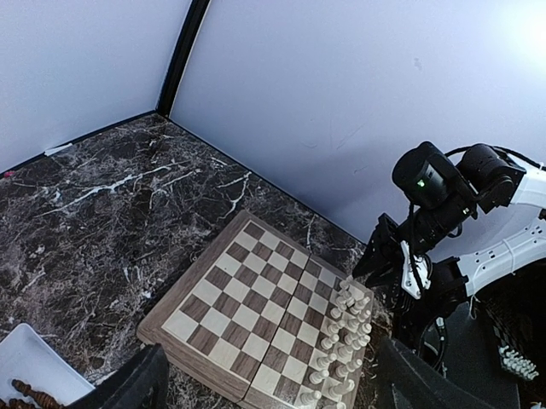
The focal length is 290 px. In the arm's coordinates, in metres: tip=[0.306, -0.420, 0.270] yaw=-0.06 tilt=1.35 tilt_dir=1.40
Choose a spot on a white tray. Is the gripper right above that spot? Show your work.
White tray: at (63, 383)
Where the gripper would land: below the image
Gap right in the image ≈ -0.125 m
Gap up in the image ≈ 0.017 m
Image right, in the arm's axes = (cos(yaw), sin(yaw)) = (cos(-0.06), sin(-0.06)) = (0.998, -0.060)
Image up, in the arm's axes = (-sin(yaw), cos(yaw)) = (0.060, 0.998)
Move = gap right × image right + gap up × image up = -0.125 × (0.998, -0.060) + 0.017 × (0.060, 0.998) = (-0.124, 0.024) m
New position = tip + move = (0.306, -0.420) + (-0.124, 0.024) = (0.182, -0.396) m
Length of the move = √((-0.124)² + 0.024²) = 0.126 m
Lined up (within 0.02 m)? 0.126 ≥ 0.02, so no
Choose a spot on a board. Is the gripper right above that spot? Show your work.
Board: at (240, 323)
Where the gripper would land: below the image
Gap right in the image ≈ 0.060 m
Gap up in the image ≈ 0.145 m
Image right, in the arm's axes = (cos(yaw), sin(yaw)) = (cos(-0.06), sin(-0.06)) = (0.998, -0.060)
Image up, in the arm's axes = (-sin(yaw), cos(yaw)) = (0.060, 0.998)
Move = gap right × image right + gap up × image up = 0.060 × (0.998, -0.060) + 0.145 × (0.060, 0.998) = (0.069, 0.141) m
New position = tip + move = (0.306, -0.420) + (0.069, 0.141) = (0.375, -0.279) m
Length of the move = √(0.069² + 0.141²) = 0.157 m
Lined up (within 0.02 m)? 0.157 ≥ 0.02, so no
